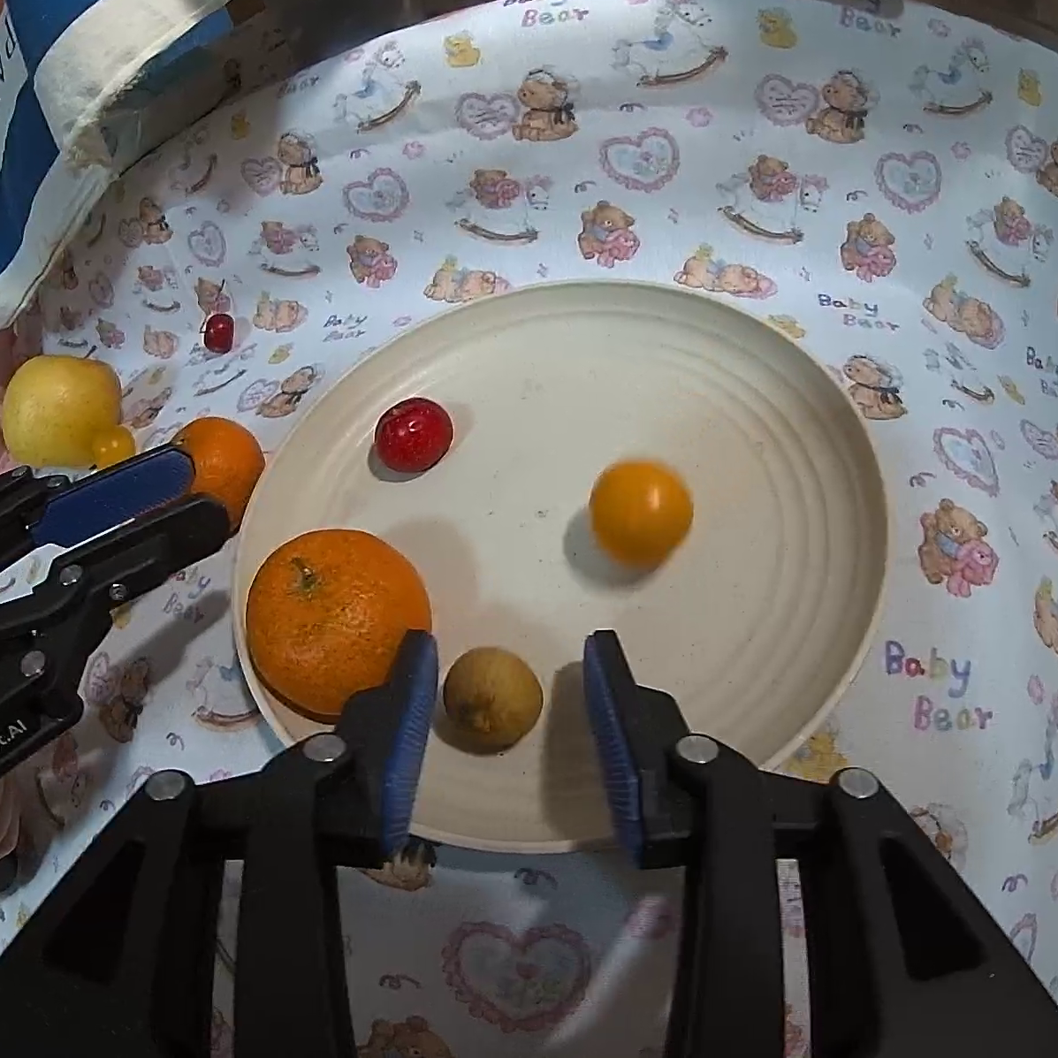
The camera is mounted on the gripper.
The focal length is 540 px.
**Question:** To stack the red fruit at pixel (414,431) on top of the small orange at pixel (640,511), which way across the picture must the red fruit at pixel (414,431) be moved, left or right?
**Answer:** right

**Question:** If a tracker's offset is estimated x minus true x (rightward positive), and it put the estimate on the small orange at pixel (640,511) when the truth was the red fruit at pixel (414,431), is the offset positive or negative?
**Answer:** positive

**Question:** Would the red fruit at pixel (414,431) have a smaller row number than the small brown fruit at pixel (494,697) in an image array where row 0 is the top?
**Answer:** yes

